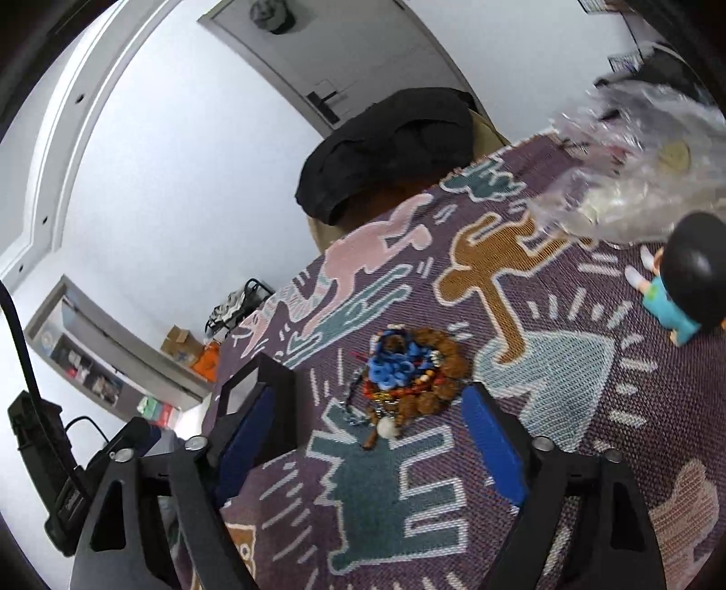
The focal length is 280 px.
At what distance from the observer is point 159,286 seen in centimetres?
187.4

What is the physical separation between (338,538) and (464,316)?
0.760 ft

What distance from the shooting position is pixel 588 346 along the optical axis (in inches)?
6.02

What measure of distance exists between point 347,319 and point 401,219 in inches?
6.87

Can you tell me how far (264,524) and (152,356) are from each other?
2.817 meters

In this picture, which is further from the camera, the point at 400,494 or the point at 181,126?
the point at 181,126

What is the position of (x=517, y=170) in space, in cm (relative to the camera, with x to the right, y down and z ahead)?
(20.6, -19.6, 30.9)

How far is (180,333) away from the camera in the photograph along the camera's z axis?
2208mm

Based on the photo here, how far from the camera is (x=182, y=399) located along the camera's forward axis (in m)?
2.585

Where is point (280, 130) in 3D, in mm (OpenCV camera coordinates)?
(-491, -1030, 1285)

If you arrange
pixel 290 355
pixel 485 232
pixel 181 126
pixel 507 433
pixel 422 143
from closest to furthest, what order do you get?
pixel 507 433
pixel 485 232
pixel 290 355
pixel 422 143
pixel 181 126

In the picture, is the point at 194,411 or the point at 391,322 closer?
the point at 391,322

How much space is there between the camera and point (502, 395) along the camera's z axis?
18.1 centimetres

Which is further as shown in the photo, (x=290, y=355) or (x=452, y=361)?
(x=290, y=355)

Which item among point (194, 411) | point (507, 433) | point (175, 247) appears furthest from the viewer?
point (194, 411)

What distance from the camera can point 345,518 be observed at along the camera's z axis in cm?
19.1

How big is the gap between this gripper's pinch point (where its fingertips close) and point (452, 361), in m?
0.102

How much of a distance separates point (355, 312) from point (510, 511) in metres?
0.288

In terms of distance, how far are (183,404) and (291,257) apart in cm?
235.3

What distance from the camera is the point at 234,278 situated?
191.5 cm

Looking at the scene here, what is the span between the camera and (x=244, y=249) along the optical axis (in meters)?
1.773

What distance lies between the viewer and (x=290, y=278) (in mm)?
1978

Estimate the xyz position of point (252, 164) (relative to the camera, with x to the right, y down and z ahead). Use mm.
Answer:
(-682, -879, 1400)

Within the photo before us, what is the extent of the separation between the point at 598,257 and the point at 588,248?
1.5 centimetres

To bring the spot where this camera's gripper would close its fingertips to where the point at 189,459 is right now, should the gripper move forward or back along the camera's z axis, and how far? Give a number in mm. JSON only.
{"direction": "back", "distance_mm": 69}

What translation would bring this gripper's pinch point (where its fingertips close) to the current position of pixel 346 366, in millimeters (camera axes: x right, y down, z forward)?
(-24, 24, 182)

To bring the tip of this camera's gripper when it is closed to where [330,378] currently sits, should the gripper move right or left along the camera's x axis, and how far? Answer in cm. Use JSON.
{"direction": "left", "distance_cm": 4.4}
